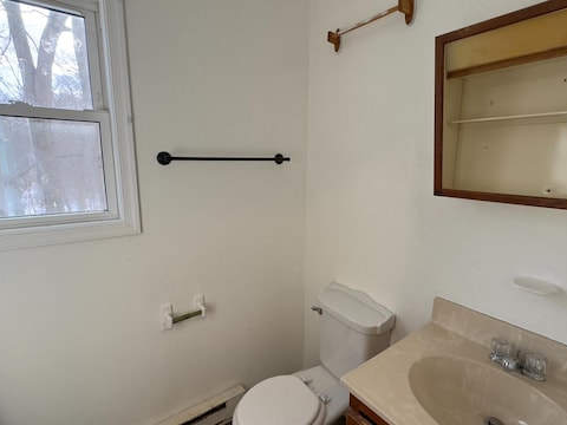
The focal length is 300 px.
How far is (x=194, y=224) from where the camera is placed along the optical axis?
1501 mm

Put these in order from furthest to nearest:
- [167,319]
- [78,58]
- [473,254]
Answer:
1. [167,319]
2. [78,58]
3. [473,254]

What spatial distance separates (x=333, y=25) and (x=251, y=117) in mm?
636

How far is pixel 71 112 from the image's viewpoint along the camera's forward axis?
1234 millimetres

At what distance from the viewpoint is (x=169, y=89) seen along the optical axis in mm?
1357

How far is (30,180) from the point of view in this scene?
121 centimetres

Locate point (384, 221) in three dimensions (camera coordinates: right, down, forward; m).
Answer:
(0.47, 0.04, 1.35)

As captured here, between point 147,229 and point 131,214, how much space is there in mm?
95

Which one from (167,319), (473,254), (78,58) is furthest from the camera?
(167,319)

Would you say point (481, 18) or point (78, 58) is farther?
point (78, 58)

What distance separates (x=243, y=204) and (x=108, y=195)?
24.3 inches

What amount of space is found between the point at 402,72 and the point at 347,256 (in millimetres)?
912

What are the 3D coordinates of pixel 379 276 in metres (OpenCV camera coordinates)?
(0.47, 0.31, 1.41)

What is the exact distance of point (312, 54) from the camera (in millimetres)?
1680

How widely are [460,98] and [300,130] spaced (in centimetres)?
92

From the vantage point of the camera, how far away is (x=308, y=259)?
187 centimetres

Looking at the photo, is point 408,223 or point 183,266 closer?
point 408,223

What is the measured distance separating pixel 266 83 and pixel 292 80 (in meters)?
0.17

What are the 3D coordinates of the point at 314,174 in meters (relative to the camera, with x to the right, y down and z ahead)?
(0.19, -0.23, 1.75)

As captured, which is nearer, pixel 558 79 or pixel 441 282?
pixel 558 79

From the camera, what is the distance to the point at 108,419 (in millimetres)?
1432

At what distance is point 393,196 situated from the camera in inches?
50.9

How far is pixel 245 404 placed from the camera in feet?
4.06
